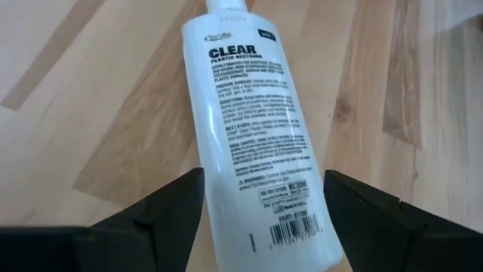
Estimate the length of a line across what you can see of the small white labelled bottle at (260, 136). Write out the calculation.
Physical size: about 6.1 cm
Opposite edges: (198, 146), (306, 129)
Apparent size = sqrt((306 - 198)^2 + (146 - 129)^2) = 109 px
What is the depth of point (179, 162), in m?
0.14
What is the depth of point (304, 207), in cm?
11.9
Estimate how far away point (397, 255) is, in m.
0.06
